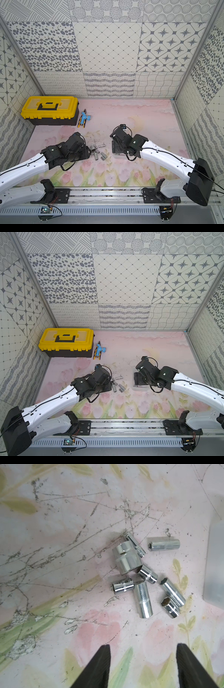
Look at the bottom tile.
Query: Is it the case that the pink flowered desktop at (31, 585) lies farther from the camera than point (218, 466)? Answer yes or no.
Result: no
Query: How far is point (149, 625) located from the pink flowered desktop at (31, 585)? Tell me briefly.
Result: Roughly 15.8 cm.
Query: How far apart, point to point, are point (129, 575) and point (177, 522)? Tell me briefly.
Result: Around 11.3 cm, point to point.
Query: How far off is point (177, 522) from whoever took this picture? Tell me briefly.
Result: 20.9 cm from the camera.
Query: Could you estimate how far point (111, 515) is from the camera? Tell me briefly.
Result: 19.2 cm, roughly.
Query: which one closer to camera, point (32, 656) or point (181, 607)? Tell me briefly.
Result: Point (32, 656).
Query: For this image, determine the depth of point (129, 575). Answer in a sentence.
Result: The camera is 19.9 cm from point (129, 575).
